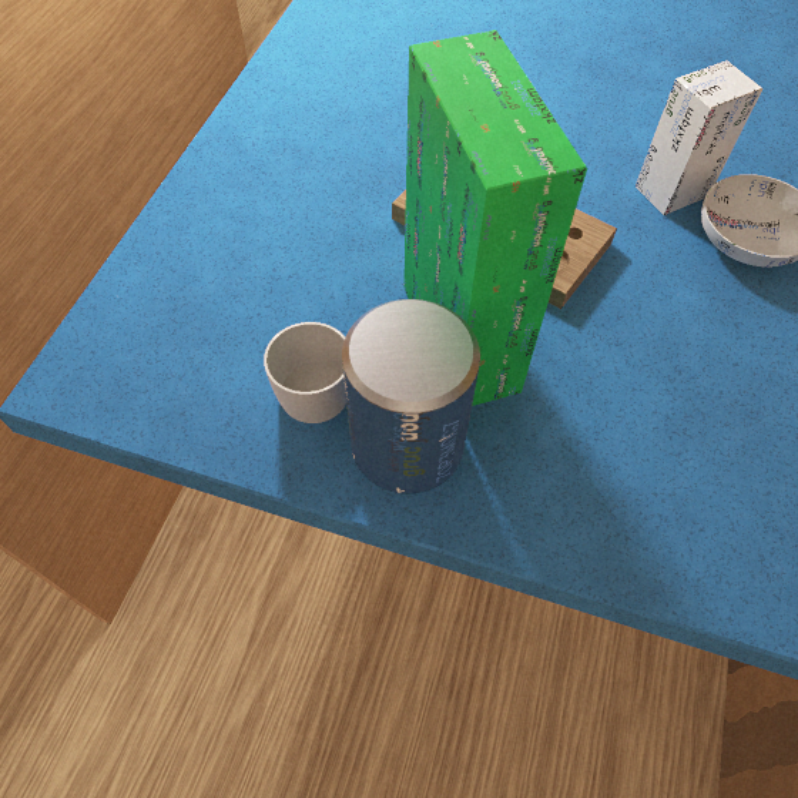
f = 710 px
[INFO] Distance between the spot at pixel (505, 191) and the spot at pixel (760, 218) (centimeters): 36 cm
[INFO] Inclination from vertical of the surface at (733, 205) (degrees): 55 deg
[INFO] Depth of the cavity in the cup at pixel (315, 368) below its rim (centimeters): 4 cm
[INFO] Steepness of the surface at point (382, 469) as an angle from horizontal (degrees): 90 deg
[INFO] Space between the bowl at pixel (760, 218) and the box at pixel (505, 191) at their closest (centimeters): 18 cm
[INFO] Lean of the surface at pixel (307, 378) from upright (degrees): 90 deg
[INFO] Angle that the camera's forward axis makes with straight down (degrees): 31 deg
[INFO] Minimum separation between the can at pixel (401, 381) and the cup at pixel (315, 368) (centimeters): 1 cm
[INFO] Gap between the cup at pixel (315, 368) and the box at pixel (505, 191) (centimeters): 6 cm
